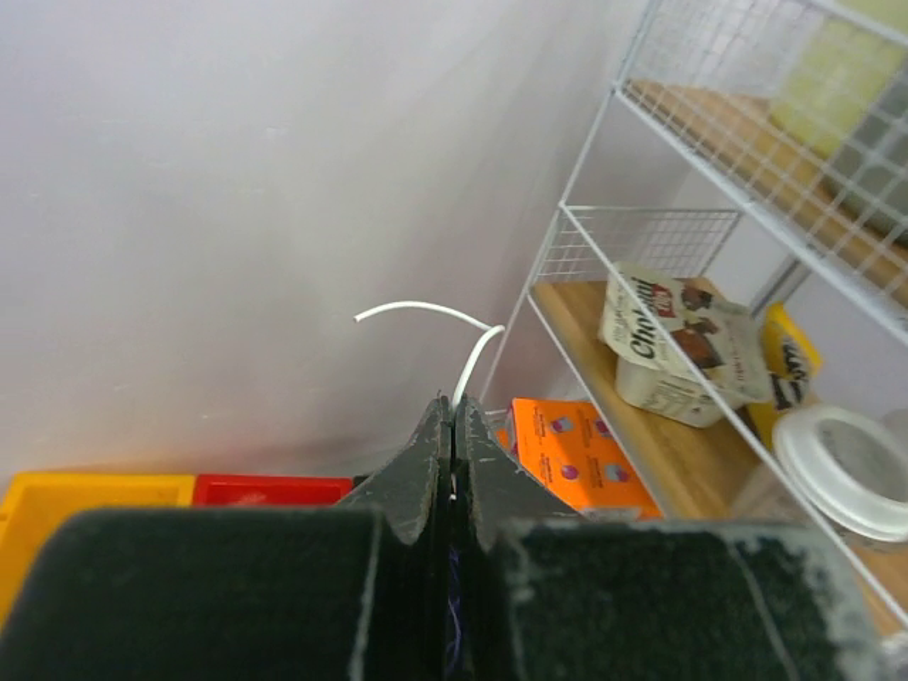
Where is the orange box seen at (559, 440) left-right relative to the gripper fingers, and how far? From here, 8.6 centimeters right.
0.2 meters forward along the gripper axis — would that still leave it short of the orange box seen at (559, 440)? no
